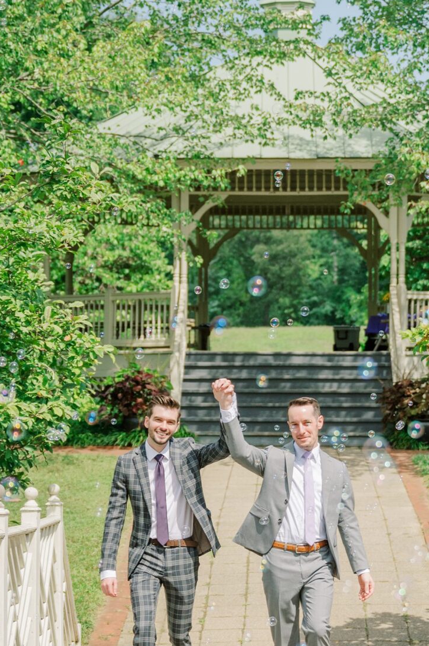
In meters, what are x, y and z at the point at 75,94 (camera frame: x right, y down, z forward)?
(-1.66, -2.72, 15.74)

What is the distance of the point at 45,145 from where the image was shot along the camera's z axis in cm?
1632

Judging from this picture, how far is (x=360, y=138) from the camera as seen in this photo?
22.9 m

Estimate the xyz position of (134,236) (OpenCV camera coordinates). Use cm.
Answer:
(-126, -135, 2062)

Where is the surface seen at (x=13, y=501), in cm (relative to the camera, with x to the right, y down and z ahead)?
(-252, 224, 1627)

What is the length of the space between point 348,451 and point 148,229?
4559 mm

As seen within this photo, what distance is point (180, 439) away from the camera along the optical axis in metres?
7.75

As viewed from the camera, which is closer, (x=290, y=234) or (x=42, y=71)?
(x=42, y=71)

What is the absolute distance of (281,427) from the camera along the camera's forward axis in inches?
791

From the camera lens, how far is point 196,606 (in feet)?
41.9

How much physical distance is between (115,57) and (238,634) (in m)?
8.33

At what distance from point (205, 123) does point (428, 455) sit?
587 centimetres

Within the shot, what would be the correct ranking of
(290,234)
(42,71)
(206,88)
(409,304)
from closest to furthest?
(42,71), (206,88), (409,304), (290,234)

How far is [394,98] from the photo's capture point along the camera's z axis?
710 inches

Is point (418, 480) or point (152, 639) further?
point (418, 480)

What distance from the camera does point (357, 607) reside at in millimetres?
12672

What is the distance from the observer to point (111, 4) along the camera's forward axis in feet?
64.6

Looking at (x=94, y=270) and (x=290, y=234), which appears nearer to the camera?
(x=94, y=270)

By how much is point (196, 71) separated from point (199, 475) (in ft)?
38.6

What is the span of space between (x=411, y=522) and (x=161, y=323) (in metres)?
8.79

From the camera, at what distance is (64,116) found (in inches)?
628

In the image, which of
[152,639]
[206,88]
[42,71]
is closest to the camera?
[152,639]

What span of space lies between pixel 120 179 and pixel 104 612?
692 cm
